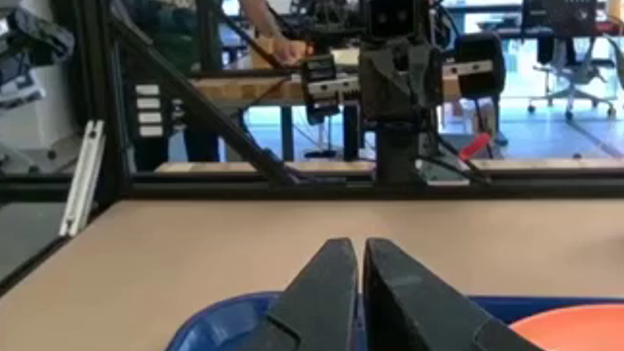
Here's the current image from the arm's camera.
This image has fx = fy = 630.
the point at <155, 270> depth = 59.6 cm
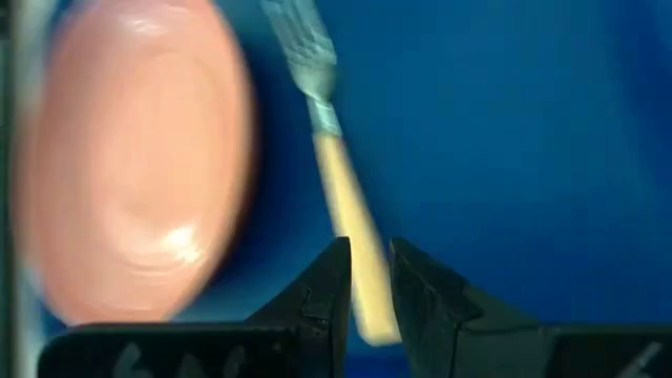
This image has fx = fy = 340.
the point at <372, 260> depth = 17.6 cm
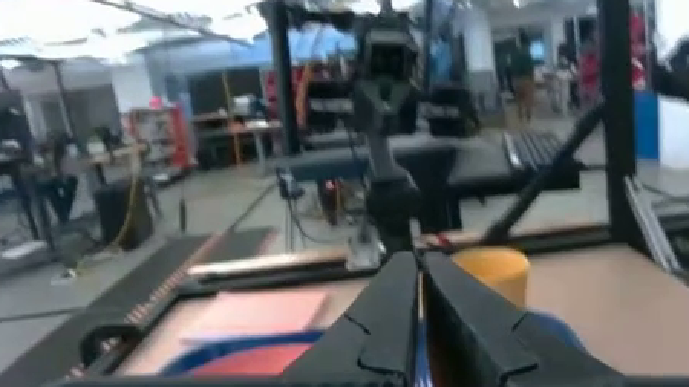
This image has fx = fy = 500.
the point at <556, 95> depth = 431.9 cm
